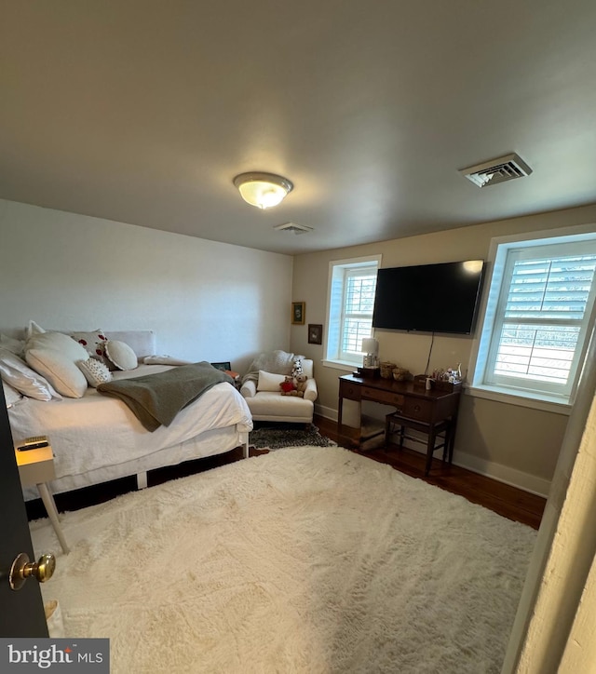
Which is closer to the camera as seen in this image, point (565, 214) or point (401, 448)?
point (565, 214)

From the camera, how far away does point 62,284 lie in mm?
2775

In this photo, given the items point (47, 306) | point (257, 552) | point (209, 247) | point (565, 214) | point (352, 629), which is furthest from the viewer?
point (209, 247)

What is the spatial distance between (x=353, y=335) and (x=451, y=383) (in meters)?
1.50

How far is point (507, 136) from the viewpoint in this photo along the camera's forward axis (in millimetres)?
1317

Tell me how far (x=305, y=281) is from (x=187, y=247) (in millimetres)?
1657

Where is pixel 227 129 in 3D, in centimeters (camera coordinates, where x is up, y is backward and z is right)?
(97, -137, -33)

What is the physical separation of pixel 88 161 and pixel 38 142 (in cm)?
22

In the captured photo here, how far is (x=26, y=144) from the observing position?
1568mm

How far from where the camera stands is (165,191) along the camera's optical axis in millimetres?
2135

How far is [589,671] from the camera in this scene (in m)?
0.34

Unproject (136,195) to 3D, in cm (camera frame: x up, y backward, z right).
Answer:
(109, -224, -124)

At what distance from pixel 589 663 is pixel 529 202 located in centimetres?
252

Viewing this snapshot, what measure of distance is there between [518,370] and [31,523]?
149 inches

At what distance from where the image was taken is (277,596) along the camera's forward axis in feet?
4.69

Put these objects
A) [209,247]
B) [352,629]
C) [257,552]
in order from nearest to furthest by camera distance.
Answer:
[352,629], [257,552], [209,247]

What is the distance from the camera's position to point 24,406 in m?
1.77

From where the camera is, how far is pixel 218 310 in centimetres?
382

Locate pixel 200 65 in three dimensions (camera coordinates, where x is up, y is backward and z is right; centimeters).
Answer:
(96, -103, -34)

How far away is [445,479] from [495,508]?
0.41 metres

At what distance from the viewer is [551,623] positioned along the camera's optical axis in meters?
0.36

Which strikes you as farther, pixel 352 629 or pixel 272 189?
pixel 272 189
